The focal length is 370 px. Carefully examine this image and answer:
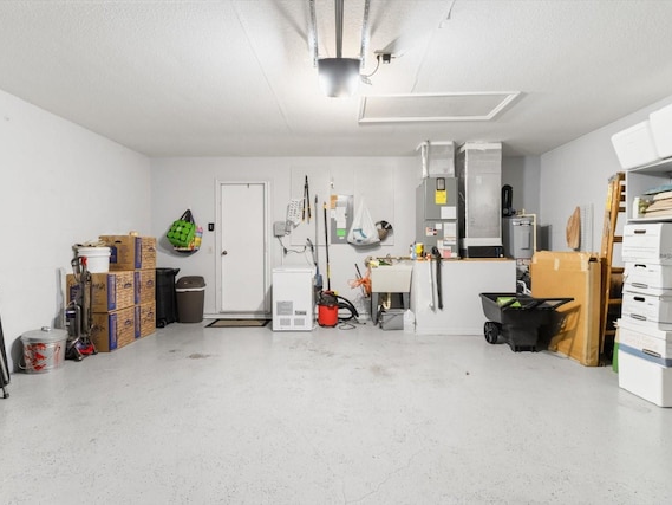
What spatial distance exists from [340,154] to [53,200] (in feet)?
12.2

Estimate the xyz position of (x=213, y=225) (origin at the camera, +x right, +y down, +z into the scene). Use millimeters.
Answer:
(-1963, -435, 5861)

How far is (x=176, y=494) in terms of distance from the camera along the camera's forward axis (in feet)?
5.54

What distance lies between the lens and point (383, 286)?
199 inches

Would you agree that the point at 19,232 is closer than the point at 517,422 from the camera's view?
No

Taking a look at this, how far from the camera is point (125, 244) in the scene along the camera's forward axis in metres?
4.55

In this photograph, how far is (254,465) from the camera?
192cm

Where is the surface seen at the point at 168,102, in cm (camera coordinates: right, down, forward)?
(-163, -146, 356)

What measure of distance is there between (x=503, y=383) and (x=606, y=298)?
1.43 metres

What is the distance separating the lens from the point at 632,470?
1887mm

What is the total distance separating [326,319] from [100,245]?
296 centimetres

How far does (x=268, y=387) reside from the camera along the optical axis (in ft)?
9.80

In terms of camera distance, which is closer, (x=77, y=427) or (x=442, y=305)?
(x=77, y=427)

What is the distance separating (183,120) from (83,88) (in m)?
1.02

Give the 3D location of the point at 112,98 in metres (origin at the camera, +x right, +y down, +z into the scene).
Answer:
(-2.11, -1.45, 3.47)

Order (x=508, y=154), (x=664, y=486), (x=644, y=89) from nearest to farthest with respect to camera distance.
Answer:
(x=664, y=486), (x=644, y=89), (x=508, y=154)

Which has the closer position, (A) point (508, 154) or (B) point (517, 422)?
(B) point (517, 422)

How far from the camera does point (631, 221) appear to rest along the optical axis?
10.2 ft

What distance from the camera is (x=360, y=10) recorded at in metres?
2.17

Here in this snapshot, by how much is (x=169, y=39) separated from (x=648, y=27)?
308cm

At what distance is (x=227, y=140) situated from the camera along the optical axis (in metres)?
4.91

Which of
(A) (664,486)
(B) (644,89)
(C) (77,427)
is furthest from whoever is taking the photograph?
(B) (644,89)

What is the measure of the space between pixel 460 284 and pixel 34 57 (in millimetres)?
4739
